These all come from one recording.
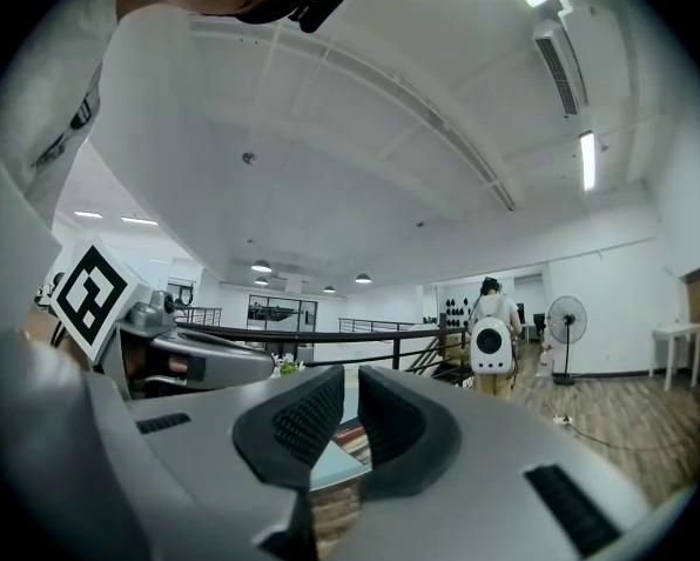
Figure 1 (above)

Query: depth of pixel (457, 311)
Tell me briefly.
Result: Maybe 5.70 metres.
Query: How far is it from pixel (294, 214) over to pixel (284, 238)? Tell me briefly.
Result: Roughly 1.34 metres.
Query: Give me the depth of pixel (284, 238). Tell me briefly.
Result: The depth is 5.28 metres.
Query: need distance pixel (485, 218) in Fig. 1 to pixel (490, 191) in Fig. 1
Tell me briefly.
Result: Best guess: 0.86 metres.
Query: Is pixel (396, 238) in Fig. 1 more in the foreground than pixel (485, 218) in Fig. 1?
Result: no
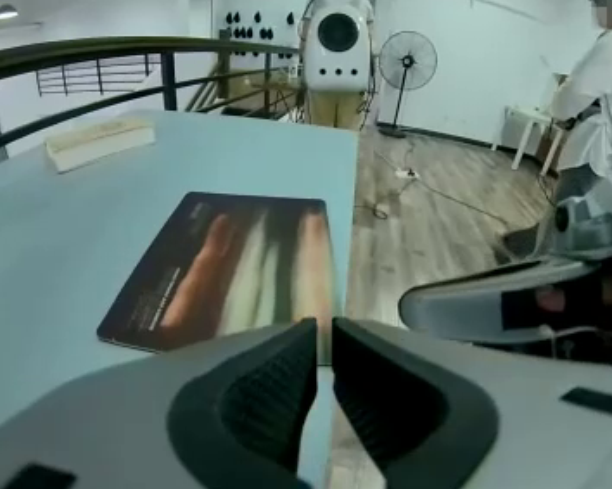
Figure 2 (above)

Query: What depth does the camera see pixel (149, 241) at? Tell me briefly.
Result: Roughly 0.27 metres.
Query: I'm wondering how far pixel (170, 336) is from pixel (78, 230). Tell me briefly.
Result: Around 0.21 metres.
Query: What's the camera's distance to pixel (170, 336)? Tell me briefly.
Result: Its depth is about 0.19 metres.
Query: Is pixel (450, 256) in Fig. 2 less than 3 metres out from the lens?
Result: yes
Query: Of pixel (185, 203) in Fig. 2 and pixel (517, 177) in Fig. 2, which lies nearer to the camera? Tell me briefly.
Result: The closer one is pixel (185, 203) in Fig. 2.
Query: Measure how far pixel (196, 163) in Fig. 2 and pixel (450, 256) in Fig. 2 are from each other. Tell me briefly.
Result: Straight line: 1.51 metres.
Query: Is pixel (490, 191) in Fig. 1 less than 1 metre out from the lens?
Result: no
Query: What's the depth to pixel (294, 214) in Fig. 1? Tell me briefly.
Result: Approximately 4.15 metres.
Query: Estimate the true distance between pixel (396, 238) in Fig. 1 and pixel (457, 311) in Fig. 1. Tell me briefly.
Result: Roughly 3.45 metres.
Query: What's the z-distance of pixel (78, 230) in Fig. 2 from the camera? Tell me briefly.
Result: It's 0.27 metres away.
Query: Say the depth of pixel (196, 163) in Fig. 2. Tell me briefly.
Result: Pixel (196, 163) in Fig. 2 sits about 0.44 metres away.
